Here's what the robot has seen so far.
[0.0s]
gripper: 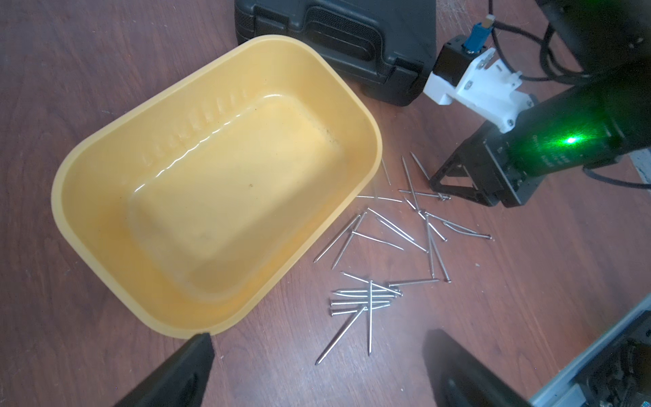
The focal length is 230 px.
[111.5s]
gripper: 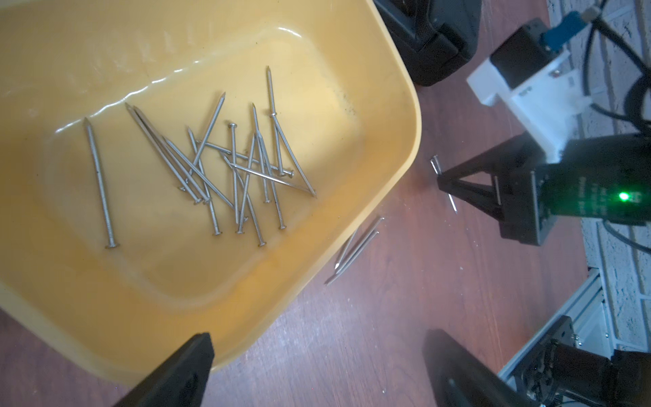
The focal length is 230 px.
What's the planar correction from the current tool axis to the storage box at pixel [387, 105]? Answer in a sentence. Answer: To line the gripper up with the storage box at pixel [387, 105], it should move 5.8cm right and 7.4cm up.
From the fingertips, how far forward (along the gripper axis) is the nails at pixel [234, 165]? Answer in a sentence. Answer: In the pointing direction, the distance still to close between the jaws and the nails at pixel [234, 165] is 10.5cm.
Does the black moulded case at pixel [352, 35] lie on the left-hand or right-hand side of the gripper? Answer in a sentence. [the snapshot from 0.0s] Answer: The side of the gripper that the black moulded case at pixel [352, 35] is on is the right.
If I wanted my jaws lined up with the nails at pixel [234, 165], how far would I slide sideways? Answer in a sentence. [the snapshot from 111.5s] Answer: The arm's lateral step to align the jaws with the nails at pixel [234, 165] is 6.5cm left.
